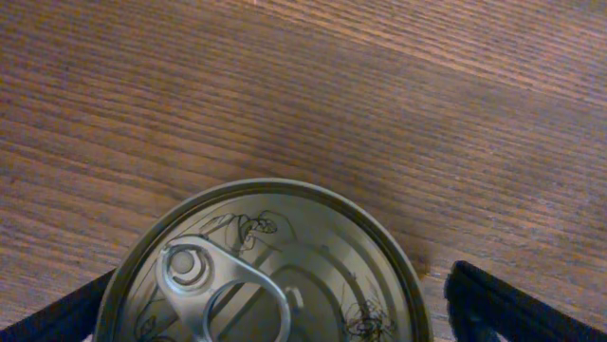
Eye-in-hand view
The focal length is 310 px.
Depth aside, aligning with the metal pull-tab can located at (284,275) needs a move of 0.4 cm left and 1.7 cm up.
